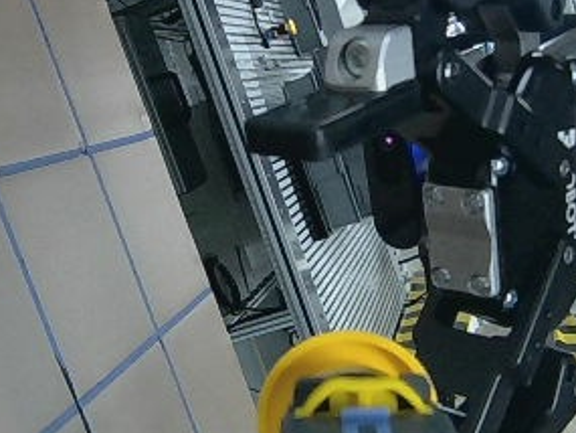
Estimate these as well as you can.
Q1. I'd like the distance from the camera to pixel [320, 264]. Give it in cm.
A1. about 213.3 cm

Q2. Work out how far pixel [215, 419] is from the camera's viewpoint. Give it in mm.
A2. about 1236 mm

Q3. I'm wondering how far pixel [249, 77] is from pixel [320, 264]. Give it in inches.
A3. about 17.7 in

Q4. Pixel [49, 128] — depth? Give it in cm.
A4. about 104.2 cm

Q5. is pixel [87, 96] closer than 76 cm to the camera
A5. no

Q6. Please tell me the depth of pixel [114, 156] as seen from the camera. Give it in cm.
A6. about 118.2 cm

